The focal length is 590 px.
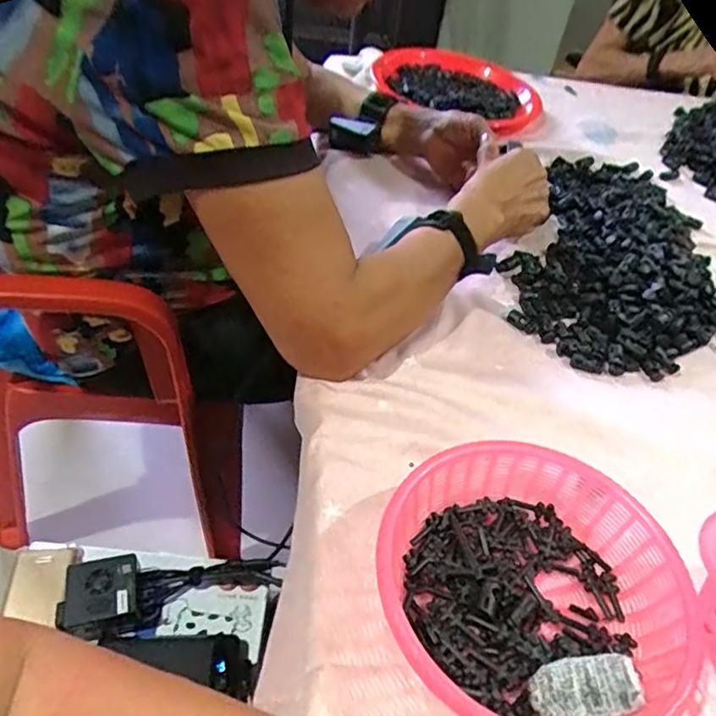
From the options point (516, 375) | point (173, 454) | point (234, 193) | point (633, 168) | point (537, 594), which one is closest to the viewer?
point (537, 594)

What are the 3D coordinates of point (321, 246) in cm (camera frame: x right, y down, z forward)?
(-2.7, -8.1, 43.4)

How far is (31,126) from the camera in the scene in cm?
42.7

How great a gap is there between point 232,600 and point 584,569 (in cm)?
48.8

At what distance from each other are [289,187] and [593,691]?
1.167 ft

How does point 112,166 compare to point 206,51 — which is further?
point 112,166

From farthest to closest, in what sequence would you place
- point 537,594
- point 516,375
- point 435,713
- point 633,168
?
point 633,168 > point 516,375 > point 537,594 > point 435,713

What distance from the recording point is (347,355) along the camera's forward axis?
456 mm

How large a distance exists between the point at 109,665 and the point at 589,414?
0.374 m

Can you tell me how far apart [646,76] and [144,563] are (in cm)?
131.7

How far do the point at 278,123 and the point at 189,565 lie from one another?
1.860 ft

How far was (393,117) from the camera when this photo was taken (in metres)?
0.754

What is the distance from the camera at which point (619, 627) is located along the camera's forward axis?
350 mm

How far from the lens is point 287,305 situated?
43.8 cm

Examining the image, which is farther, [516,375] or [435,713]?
[516,375]

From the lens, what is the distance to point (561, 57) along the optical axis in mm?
2202

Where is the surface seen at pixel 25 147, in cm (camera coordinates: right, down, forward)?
(-25.0, -15.9, 44.7)

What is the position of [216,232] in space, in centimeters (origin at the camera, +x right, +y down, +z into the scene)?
(-10.0, -8.9, 41.9)

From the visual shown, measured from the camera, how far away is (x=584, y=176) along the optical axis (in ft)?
2.490

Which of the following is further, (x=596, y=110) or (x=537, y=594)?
(x=596, y=110)

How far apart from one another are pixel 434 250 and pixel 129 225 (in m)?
0.258

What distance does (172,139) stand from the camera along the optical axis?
40.6 centimetres

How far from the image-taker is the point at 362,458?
419 mm
